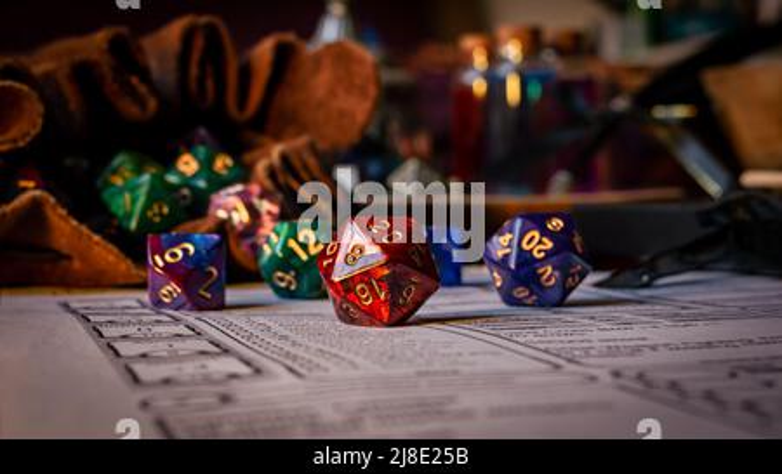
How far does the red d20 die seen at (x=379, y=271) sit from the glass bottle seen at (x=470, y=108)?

roughly 25 centimeters

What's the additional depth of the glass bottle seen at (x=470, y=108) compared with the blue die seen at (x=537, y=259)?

roughly 22 centimeters

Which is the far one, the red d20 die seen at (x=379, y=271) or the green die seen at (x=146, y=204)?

the green die

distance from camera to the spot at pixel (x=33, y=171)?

roughly 39 centimeters

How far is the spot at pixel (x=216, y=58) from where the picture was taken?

roughly 43 centimeters

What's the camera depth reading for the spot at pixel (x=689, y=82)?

roughly 57 centimeters

